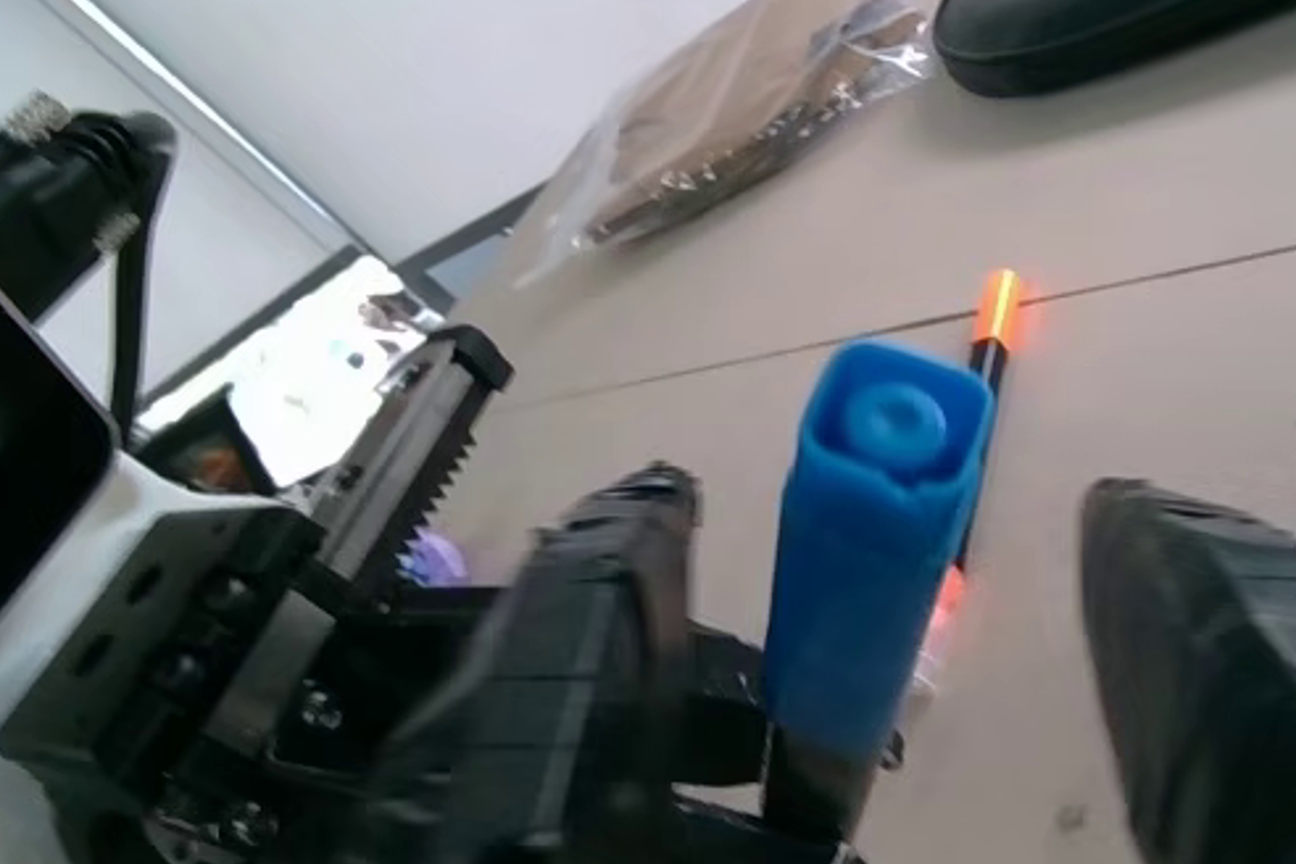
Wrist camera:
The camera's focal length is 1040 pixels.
How wide must the gripper open to fit around the blue cap? Reply in plain English.

It's about 0.6 inches across.

How far away from the viewer does the blue cap sit? Reply in plain English.

Maybe 3.5 inches.

